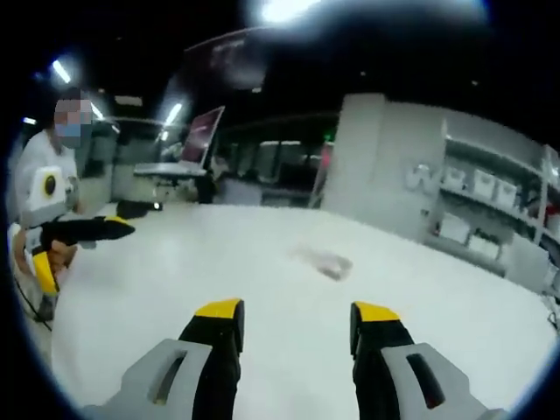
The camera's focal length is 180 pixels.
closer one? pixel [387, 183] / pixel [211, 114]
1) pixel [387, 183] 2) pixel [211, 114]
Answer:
2) pixel [211, 114]
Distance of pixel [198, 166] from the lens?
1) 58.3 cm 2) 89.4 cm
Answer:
1) 58.3 cm
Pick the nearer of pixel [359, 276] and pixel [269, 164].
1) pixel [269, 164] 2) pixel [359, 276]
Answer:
2) pixel [359, 276]
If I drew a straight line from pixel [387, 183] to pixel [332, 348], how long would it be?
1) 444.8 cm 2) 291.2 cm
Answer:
2) 291.2 cm
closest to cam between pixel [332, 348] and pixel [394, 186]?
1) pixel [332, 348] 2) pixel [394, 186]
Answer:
1) pixel [332, 348]
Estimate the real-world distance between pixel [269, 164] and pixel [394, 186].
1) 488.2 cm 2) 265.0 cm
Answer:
2) 265.0 cm
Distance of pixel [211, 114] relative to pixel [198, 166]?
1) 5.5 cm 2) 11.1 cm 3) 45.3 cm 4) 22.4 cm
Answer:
4) 22.4 cm
